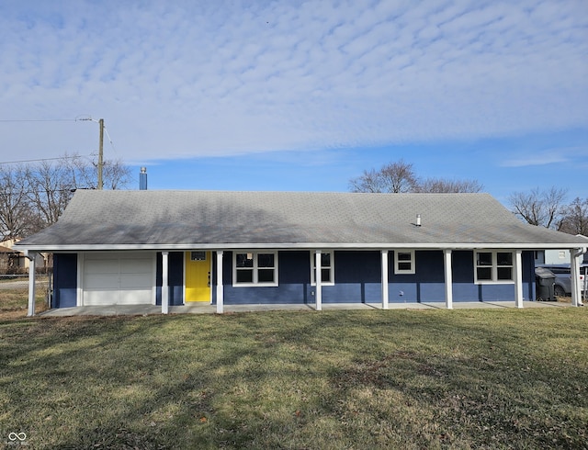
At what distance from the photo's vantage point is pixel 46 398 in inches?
212

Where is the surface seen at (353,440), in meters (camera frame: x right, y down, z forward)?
(0.57, 2.08, 4.20)

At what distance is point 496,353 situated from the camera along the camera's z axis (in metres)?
7.73

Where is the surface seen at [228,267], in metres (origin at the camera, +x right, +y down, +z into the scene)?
(-2.24, 1.46, 14.87)

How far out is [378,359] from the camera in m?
7.25

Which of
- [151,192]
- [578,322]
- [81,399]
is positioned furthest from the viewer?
[151,192]

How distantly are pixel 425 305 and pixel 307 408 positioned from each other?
10.5 metres

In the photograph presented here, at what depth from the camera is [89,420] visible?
468cm

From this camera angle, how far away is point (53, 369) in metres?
6.71

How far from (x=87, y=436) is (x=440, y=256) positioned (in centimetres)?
1328

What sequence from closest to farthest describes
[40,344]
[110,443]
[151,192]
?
1. [110,443]
2. [40,344]
3. [151,192]

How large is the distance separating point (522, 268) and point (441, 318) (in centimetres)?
592

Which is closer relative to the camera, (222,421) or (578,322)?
(222,421)

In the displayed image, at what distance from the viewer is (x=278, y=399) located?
5.33m

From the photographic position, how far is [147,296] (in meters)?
14.8

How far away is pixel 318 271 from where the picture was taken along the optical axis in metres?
13.6

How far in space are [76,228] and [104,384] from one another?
30.9 ft

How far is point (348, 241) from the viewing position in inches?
525

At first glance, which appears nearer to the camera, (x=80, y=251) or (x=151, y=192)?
(x=80, y=251)

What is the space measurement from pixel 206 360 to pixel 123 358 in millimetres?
1430

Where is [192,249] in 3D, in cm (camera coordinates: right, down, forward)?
(-295, 71, 1266)

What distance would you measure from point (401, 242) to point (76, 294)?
10.7m

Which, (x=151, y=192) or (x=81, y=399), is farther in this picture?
(x=151, y=192)
